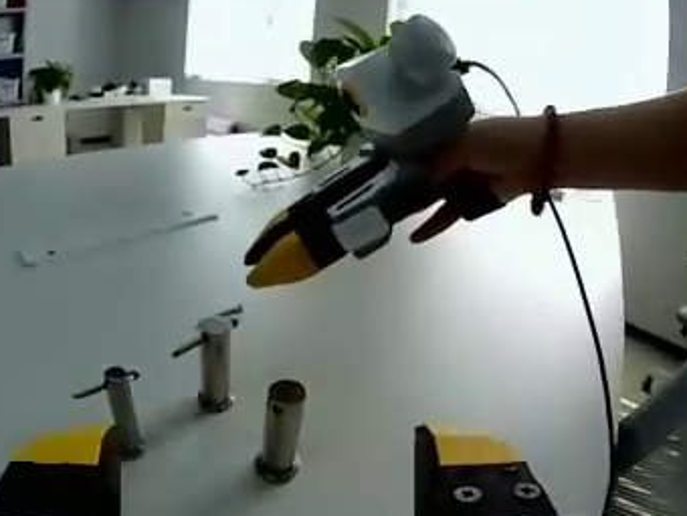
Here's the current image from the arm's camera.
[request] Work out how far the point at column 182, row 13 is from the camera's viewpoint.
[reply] About 149.3 in from the camera.
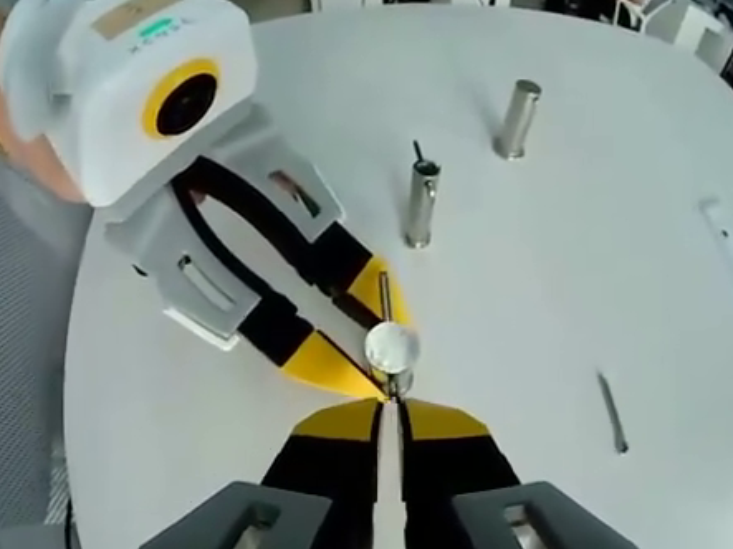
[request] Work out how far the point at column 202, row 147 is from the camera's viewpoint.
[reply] About 4.6 in from the camera.
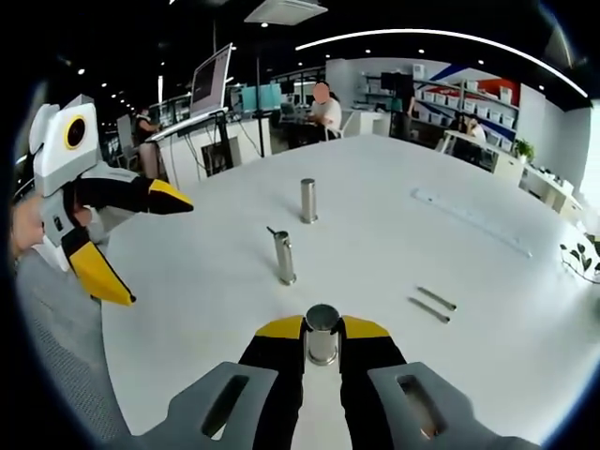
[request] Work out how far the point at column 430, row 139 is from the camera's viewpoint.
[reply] About 150.9 in from the camera.
